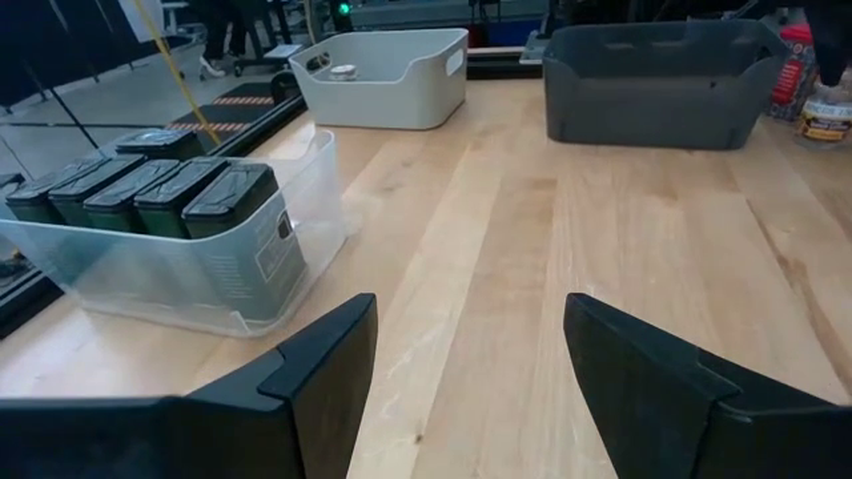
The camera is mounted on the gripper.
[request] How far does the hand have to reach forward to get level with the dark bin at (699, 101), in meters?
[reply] It's 0.287 meters.
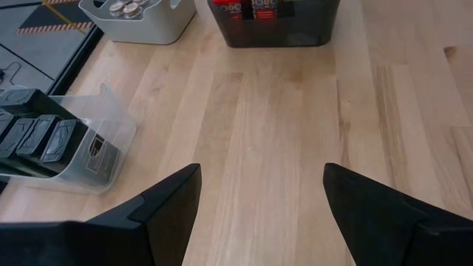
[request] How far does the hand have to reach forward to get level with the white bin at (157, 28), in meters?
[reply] It's 0.373 meters.
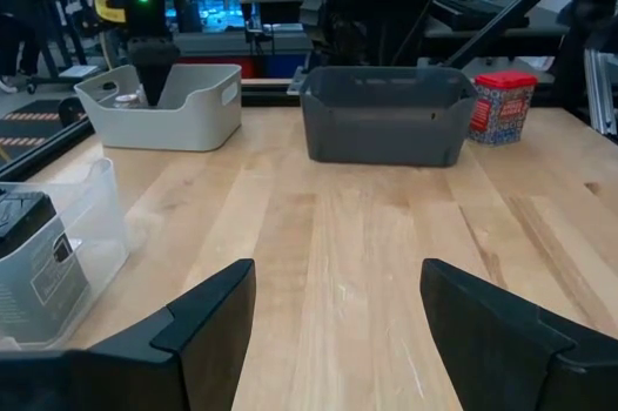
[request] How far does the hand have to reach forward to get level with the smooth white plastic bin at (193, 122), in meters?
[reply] It's 0.379 meters.
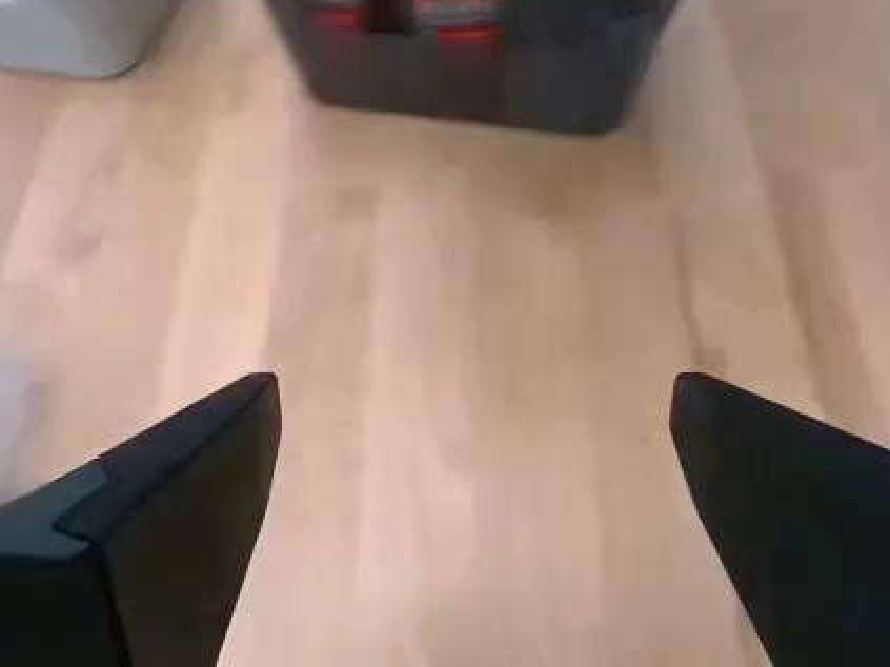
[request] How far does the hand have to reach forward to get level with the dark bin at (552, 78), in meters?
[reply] It's 0.229 meters.
